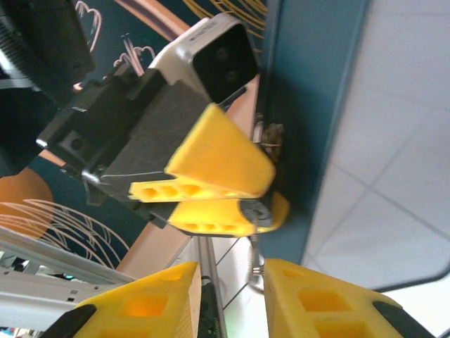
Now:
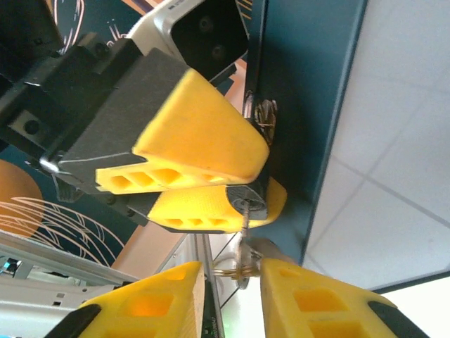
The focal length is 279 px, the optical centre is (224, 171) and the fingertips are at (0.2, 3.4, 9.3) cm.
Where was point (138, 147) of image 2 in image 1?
[170, 167]
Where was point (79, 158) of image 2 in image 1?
[119, 173]
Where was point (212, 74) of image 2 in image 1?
[226, 95]
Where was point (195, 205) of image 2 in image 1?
[210, 213]
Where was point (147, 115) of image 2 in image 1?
[176, 141]
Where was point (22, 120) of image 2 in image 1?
[69, 139]
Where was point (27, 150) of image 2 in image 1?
[71, 163]
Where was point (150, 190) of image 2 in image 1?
[174, 200]
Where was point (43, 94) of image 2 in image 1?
[87, 118]
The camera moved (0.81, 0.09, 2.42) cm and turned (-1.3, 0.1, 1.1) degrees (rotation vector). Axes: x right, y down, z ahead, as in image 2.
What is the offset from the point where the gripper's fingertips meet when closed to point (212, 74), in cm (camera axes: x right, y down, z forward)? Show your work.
Same point in image 1: (226, 95)
Lens distortion: small
Corrected for the turn = (226, 95) rotated by (1.3, -0.1, -1.1) degrees = (224, 88)
Disparity in y = 88 - 74 = 14 px
Pixels from centre = 88 - 171 = -83 px
Depth = (focal length * move down - pixels from centre * move ahead) / disparity = (279 * 0.09 - (-83) * 2.42) / 14 = (25.11 - (-200.86)) / 14 = 225.97 / 14 = 16.1 cm
Right of the camera = (x - centre x) * depth / focal length = (212 - 224) * 16.1 / 279 = -0.7 cm
Down from the camera = (y - centre y) * depth / focal length = (74 - 171) * 16.1 / 279 = -5.6 cm
From the fingertips = (right, down, depth) - fingertips = (-0.7, -5.6, 16.1) - (0.2, 3.4, 9.3) = (-0.9, -9.0, 6.8) cm
Would the fingertips close on that exact spot? no
